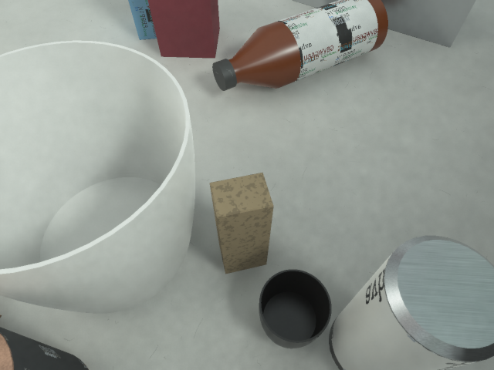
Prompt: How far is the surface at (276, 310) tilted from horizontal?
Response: 0°

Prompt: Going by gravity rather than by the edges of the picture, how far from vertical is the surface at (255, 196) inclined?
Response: 90°

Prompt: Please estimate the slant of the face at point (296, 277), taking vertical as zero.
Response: 2°

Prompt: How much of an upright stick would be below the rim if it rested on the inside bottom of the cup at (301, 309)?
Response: 1.5 inches

